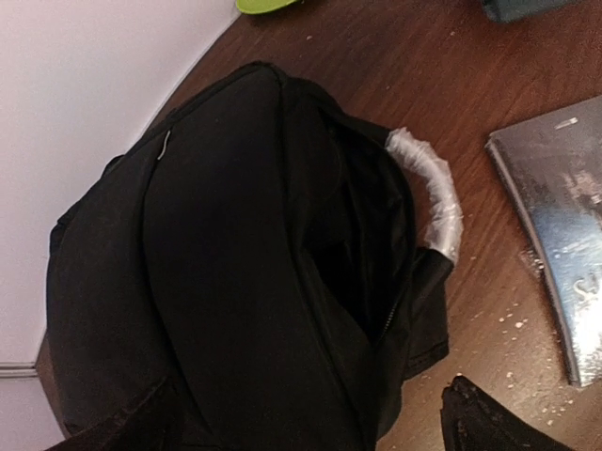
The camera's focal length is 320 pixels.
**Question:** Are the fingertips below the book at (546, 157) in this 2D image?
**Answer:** yes

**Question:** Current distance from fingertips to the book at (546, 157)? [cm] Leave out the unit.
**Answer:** 24.7

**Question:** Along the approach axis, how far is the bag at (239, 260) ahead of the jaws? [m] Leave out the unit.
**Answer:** 0.061

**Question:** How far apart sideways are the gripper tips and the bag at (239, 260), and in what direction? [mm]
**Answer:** left: 33

